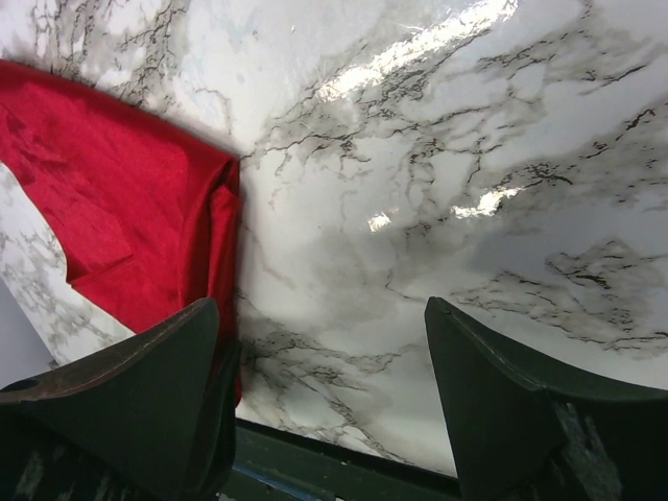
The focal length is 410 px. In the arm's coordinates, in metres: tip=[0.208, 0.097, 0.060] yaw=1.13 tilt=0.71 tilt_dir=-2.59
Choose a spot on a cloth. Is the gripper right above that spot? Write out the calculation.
Cloth: at (138, 198)
Spot straight below the gripper: (385, 253)
Offset right in the image ~ -0.187 m
Offset up in the image ~ -0.012 m (as if seen from straight overhead; perspective puts the point's pixel above the landing spot)
Image right, in the arm's axes = (cos(yaw), sin(yaw)) = (cos(1.13), sin(1.13)) = (0.427, 0.904)
Image up, in the arm's axes = (-sin(yaw), cos(yaw)) = (-0.904, 0.427)
Move = offset right * image right + offset up * image up = -0.187 * (0.427, 0.904) + (-0.012) * (-0.904, 0.427) = (-0.069, -0.174) m
Target = tip + move = (0.208, 0.097) + (-0.069, -0.174) = (0.139, -0.077) m
Distance to move = sqrt((-0.069)**2 + (-0.174)**2) = 0.187 m
Lined up (within 0.02 m)? 0.187 >= 0.02, so no
